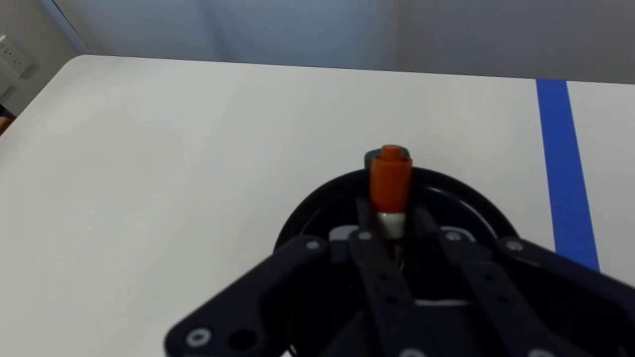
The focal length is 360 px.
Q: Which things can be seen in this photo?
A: A black gripper, an orange and white marker-like object, a round black container, a white table with a blue stripe, and a wall outlet are in view.
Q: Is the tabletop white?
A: Yes, the tabletop is white.
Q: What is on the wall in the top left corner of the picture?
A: It is an electrical outlet.
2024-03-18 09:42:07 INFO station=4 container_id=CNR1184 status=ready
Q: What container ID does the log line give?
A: CNR1184
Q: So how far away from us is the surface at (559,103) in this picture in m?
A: 0.297 metres.
